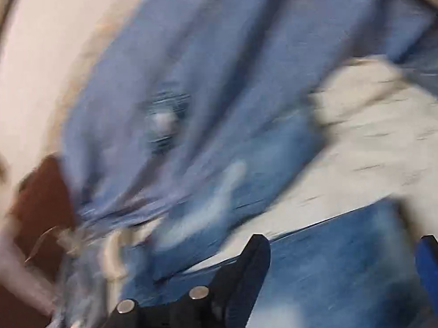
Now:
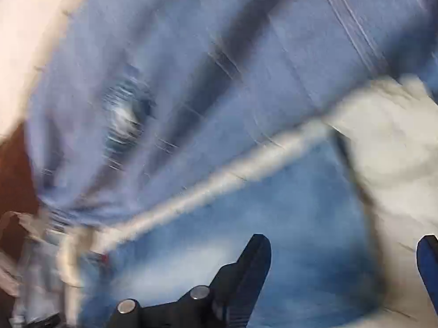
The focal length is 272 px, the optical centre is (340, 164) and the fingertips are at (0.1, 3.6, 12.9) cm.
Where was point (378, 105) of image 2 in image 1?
[349, 71]
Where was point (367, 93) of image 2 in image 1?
[344, 67]
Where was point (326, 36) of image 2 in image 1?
[312, 36]
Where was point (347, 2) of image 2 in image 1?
[322, 11]
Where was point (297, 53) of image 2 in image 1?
[295, 50]
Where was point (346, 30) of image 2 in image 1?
[324, 30]
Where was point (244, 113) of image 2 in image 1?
[262, 98]
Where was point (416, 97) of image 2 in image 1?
[376, 61]
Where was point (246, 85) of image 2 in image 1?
[262, 78]
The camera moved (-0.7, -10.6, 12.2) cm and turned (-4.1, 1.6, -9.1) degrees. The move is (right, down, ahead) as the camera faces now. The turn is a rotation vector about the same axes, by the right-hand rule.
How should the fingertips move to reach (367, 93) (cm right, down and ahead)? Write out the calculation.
Match in image 1: (344, 67)
Lens distortion: too large to triangulate
Depth by eye ≈ 28.2 cm
Right of the camera ≈ 2.9 cm
Down from the camera ≈ -7.6 cm
Offset = (right, down, depth) − fingertips = (2.9, -7.6, 28.2) − (0.1, 3.6, 12.9) = (2.8, -11.2, 15.3) cm
If I closed now, would that point be between the fingertips? no
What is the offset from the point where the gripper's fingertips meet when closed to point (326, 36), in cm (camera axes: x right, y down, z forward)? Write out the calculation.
Match in image 1: (312, 36)
Lens distortion: too large to triangulate
Depth by eye ≈ 27.9 cm
Right of the camera ≈ -1.6 cm
Down from the camera ≈ -14.2 cm
Offset = (right, down, depth) − fingertips = (-1.6, -14.2, 27.9) − (0.1, 3.6, 12.9) = (-1.7, -17.8, 15.0) cm
If I closed now, would that point be between the fingertips? no
